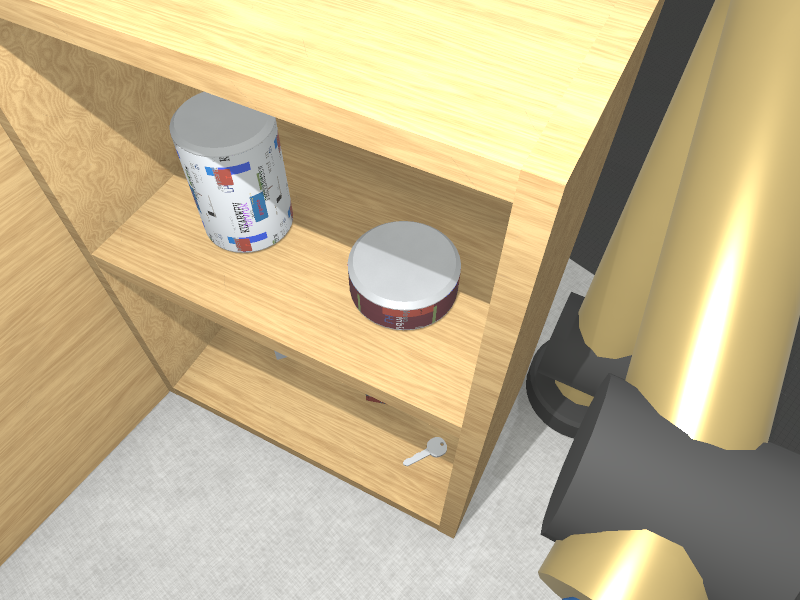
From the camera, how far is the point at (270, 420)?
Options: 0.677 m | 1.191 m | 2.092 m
0.677 m
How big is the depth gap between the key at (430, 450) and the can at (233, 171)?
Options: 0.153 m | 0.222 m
0.222 m
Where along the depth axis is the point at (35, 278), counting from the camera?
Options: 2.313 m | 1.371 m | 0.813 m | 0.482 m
0.482 m
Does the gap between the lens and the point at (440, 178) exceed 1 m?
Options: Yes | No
No
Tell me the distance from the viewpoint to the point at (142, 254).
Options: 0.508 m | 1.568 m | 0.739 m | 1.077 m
0.508 m
